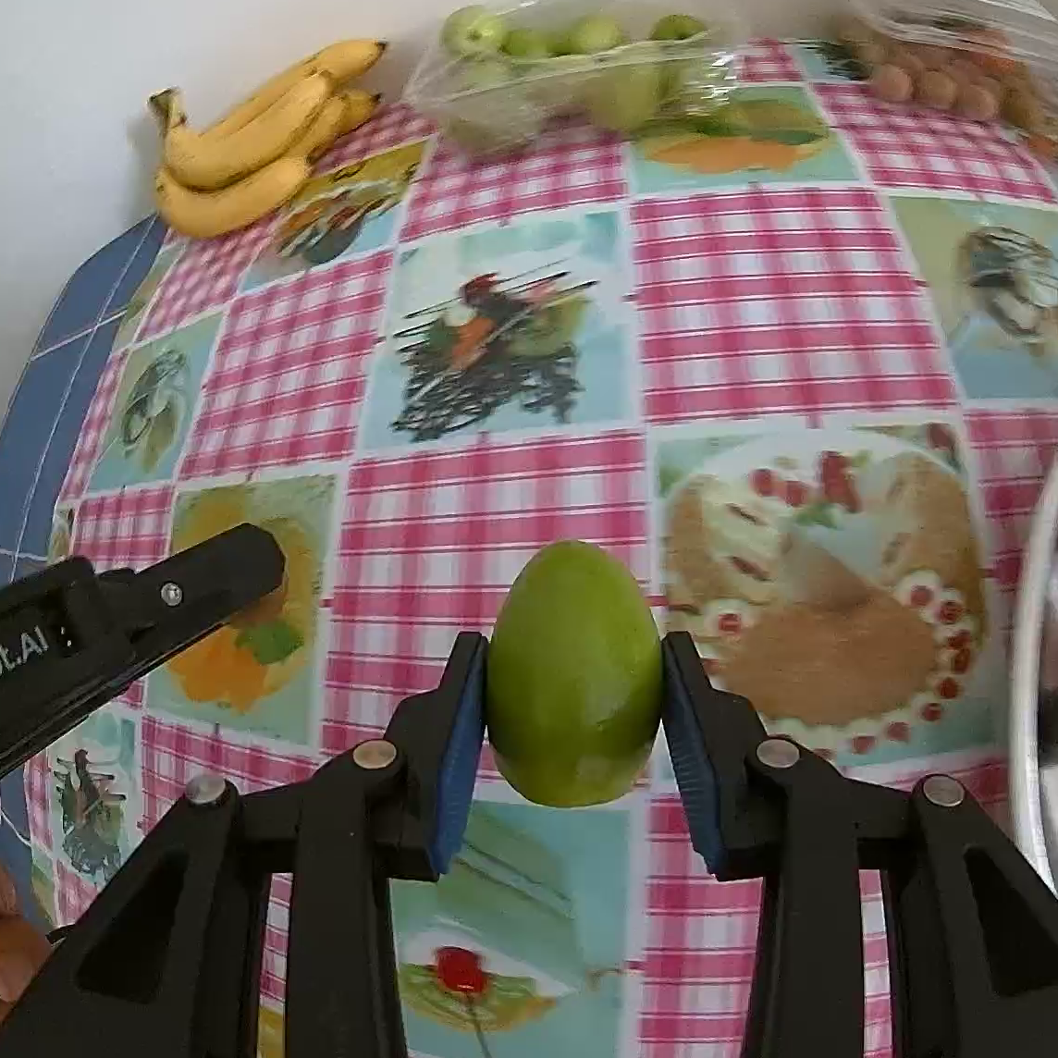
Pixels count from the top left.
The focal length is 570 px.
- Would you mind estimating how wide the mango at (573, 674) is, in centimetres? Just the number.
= 3.4
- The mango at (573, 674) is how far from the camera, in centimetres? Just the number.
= 9.9
